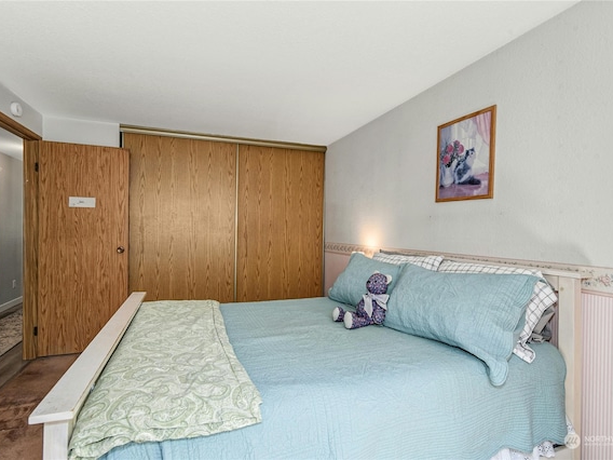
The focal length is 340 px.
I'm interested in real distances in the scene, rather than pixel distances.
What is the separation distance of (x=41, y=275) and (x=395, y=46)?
3608 mm

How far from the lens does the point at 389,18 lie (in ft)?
5.74

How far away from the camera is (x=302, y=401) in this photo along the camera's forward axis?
1159 millimetres

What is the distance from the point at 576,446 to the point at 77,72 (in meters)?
3.62

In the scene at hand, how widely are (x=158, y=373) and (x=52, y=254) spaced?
278 centimetres

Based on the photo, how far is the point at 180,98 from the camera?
9.28 ft

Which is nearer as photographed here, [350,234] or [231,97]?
[231,97]

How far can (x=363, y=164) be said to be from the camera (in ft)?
11.5

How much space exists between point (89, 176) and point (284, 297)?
8.38 ft

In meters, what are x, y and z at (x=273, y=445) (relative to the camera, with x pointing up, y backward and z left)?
(-0.68, -1.07, 0.11)

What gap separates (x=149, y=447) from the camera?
0.98 m

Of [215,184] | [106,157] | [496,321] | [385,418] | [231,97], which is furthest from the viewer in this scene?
[215,184]

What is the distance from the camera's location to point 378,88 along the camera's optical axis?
2592 mm

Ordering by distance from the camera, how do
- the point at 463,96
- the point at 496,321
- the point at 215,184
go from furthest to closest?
1. the point at 215,184
2. the point at 463,96
3. the point at 496,321

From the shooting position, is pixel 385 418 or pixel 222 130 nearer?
pixel 385 418

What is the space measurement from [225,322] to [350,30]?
5.99ft

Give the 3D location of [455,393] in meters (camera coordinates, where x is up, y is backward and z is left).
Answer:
(-0.65, -1.35, -0.59)

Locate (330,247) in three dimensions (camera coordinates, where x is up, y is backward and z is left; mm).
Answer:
(-225, -4270, -303)

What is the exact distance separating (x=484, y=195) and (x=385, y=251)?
1.06 m

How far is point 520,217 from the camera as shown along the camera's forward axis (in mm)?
1913

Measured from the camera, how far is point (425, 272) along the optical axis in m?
1.93

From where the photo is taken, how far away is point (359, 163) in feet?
11.7

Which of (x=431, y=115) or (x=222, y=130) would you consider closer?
(x=431, y=115)
